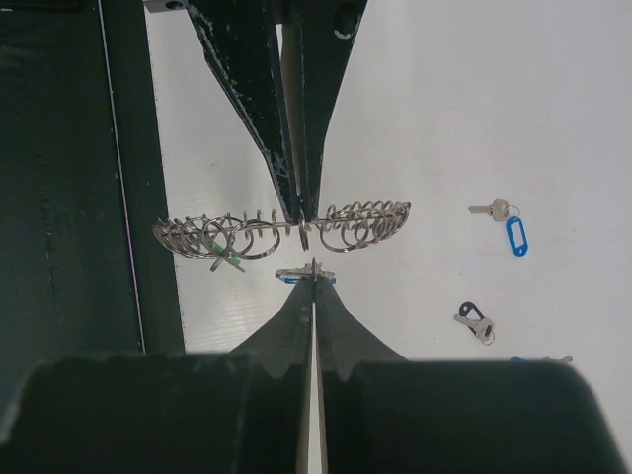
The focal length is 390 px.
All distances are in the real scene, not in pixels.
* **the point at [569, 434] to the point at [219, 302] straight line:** 355 mm
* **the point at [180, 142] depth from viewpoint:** 352 mm
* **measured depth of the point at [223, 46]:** 100 mm
